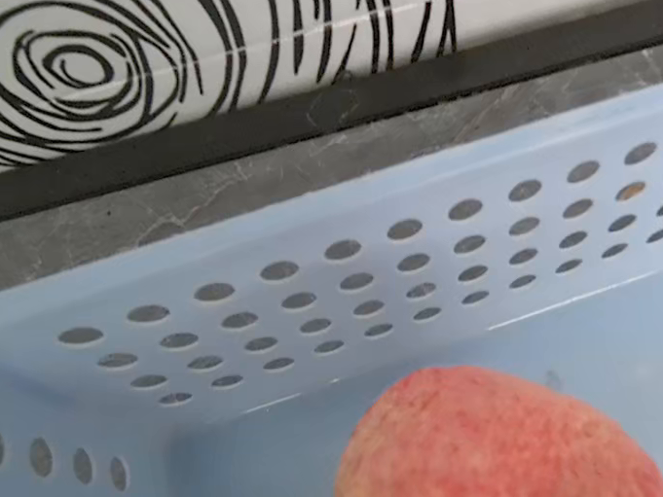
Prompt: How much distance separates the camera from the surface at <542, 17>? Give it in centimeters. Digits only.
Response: 27.3

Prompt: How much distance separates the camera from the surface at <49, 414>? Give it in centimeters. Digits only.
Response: 16.7

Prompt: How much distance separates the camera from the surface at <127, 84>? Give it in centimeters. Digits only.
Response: 28.0

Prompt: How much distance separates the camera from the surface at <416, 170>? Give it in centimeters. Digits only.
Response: 14.0

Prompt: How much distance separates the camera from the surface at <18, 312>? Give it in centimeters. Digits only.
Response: 14.9

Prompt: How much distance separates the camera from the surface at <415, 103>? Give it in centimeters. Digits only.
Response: 26.9

